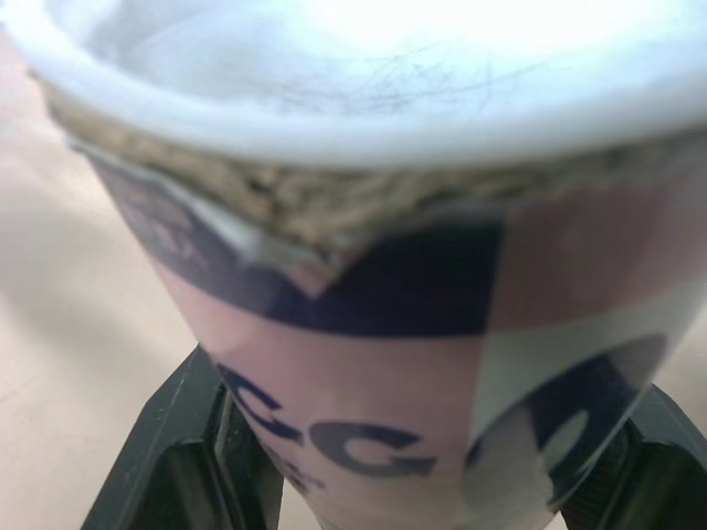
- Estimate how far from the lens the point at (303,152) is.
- Somewhere near 0.065m.
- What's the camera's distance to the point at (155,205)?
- 0.068m from the camera.
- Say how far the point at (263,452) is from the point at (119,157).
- 0.061m
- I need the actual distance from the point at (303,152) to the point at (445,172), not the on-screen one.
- My estimate is 0.022m.
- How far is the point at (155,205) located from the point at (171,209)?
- My estimate is 0.006m.
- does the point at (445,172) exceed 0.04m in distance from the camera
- yes
